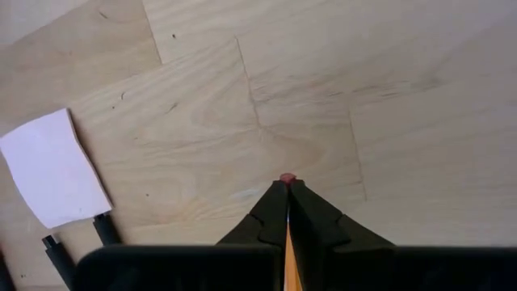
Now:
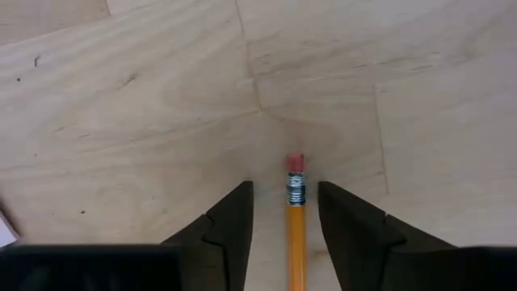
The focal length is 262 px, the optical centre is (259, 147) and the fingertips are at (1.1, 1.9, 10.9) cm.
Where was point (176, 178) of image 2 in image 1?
[203, 175]
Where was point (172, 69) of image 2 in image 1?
[199, 99]
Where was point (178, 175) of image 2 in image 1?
[204, 172]
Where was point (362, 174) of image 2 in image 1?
[343, 182]
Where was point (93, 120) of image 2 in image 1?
[153, 133]
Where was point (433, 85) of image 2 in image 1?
[401, 109]
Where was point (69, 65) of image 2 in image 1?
[140, 97]
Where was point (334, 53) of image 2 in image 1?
[314, 84]
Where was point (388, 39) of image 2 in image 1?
[359, 71]
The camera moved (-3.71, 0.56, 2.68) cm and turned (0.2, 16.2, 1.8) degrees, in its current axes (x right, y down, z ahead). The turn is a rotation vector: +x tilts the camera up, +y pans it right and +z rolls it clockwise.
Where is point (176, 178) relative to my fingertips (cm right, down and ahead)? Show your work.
In image 1: (203, 175)
Lens distortion: small
Without the rotation = (203, 175) rotated by (-0.2, -16.2, -1.8) degrees = (119, 182)
Disparity in x = 119 - 176 = -57 px
Pixels from centre = 119 - 259 = -140 px
Depth = (focal length * move right - pixels from centre * move ahead) / disparity = (262 * (-3.71) - (-140) * 2.68) / (-57) = (-972.02 - (-375.2)) / (-57) = -596.82 / (-57) = 10.5 cm
Right of the camera = (x - centre x) * depth / focal length = (176 - 259) * 10.5 / 262 = -3.3 cm
Down from the camera = (y - centre y) * depth / focal length = (178 - 147) * 10.5 / 262 = 1.2 cm
From the fingertips = (right, down, depth) - fingertips = (-3.3, 1.2, 10.5) - (1.1, 1.9, 10.9) = (-4.4, -0.7, -0.4) cm
Between the fingers? maybe
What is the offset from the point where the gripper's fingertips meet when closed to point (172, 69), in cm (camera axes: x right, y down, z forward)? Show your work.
In image 1: (199, 99)
Lens distortion: small
Without the rotation = (199, 99) rotated by (-0.2, -16.2, -1.8) degrees = (112, 98)
Disparity in x = 112 - 172 = -60 px
Pixels from centre = 112 - 259 = -147 px
Depth = (focal length * move right - pixels from centre * move ahead) / disparity = (262 * (-3.71) - (-147) * 2.68) / (-60) = (-972.02 - (-393.96)) / (-60) = -578.06 / (-60) = 9.6 cm
Right of the camera = (x - centre x) * depth / focal length = (172 - 259) * 9.6 / 262 = -3.2 cm
Down from the camera = (y - centre y) * depth / focal length = (69 - 147) * 9.6 / 262 = -2.9 cm
From the fingertips = (right, down, depth) - fingertips = (-3.2, -2.9, 9.6) - (1.1, 1.9, 10.9) = (-4.3, -4.8, -1.3) cm
Between the fingers? no
